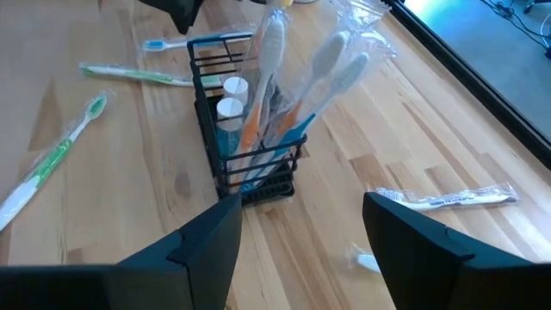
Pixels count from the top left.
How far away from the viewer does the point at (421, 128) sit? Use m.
0.399m
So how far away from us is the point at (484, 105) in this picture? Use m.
0.444m
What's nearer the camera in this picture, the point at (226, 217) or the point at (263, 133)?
the point at (226, 217)
